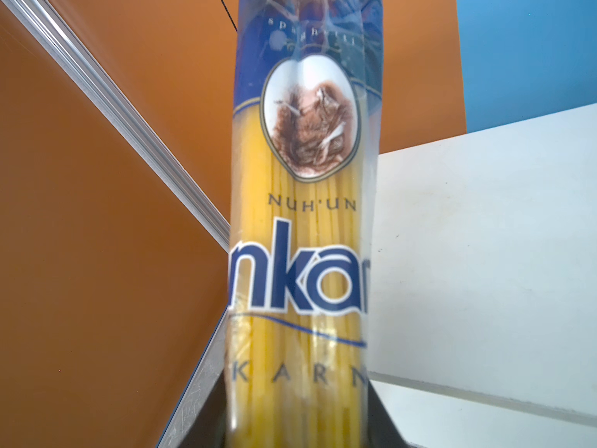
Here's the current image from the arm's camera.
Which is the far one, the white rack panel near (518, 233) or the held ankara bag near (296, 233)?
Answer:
the white rack panel
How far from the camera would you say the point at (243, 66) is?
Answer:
around 0.079 m
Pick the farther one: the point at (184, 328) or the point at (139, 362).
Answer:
the point at (184, 328)
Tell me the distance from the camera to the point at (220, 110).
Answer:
around 0.496 m
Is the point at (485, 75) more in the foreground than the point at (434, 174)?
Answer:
nope
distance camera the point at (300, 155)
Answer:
around 0.074 m
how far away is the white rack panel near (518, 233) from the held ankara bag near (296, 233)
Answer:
around 0.152 m
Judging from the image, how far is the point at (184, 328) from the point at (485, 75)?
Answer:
around 0.754 m
